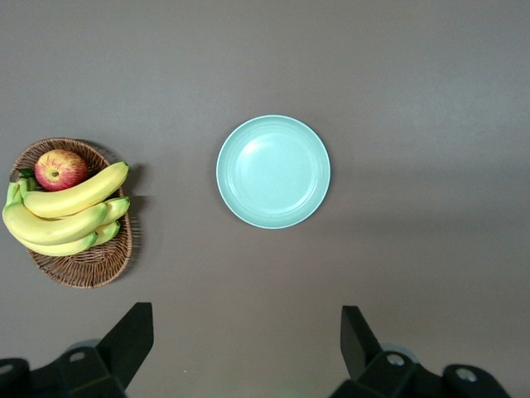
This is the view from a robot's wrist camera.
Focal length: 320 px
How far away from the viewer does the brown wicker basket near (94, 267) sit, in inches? About 24.0 in from the camera.
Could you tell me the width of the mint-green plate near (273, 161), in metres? I'd say 0.199 m.
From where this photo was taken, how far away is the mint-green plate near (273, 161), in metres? 0.575 m or so.
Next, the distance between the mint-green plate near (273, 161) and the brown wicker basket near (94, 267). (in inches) About 15.6 in, straight-line.
